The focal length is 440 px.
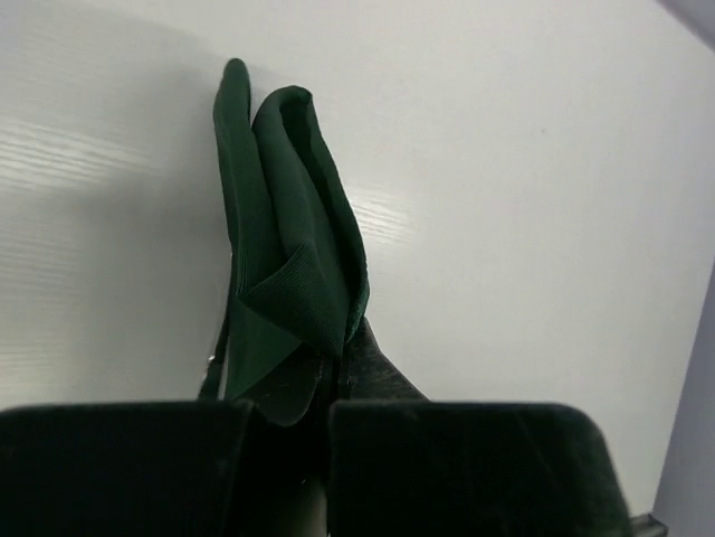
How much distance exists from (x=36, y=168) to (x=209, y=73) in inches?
4.84

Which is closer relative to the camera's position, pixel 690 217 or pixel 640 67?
pixel 640 67

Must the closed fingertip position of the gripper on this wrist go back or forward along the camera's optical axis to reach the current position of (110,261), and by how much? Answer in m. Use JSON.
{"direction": "forward", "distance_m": 0.137}

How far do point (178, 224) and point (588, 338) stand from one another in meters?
0.51

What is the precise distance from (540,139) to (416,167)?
0.528 ft

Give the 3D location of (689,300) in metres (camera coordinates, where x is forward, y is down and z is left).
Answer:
(0.673, 0.040, -0.512)

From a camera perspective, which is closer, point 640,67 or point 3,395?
point 3,395

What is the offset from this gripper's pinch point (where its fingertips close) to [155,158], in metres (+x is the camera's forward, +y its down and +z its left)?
(0.140, -0.094, 0.131)

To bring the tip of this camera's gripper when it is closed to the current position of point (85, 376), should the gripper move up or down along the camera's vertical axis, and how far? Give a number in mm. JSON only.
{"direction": "down", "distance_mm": 52}

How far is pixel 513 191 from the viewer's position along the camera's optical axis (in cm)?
45.2

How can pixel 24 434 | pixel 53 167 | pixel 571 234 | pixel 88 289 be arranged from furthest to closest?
pixel 571 234, pixel 88 289, pixel 53 167, pixel 24 434

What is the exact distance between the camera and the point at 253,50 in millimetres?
307

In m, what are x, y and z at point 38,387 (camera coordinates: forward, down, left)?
(0.279, 0.073, 0.208)

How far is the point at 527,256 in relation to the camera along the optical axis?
47.9 cm

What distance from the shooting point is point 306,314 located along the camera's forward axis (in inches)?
4.84

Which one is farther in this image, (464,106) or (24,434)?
(464,106)

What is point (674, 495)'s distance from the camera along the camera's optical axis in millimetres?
739

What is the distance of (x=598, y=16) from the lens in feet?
1.52

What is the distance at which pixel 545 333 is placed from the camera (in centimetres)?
51.5

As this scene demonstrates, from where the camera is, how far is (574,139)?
48.3 centimetres

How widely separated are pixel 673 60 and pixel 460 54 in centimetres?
34.6

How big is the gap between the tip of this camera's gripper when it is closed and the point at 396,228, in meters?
0.25

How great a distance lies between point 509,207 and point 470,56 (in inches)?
5.97

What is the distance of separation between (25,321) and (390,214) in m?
0.28

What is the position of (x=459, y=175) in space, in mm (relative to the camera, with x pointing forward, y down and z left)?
(415, -95, -94)

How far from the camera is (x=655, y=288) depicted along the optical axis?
0.62 m

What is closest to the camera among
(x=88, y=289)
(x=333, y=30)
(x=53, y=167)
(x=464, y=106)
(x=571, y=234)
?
(x=53, y=167)
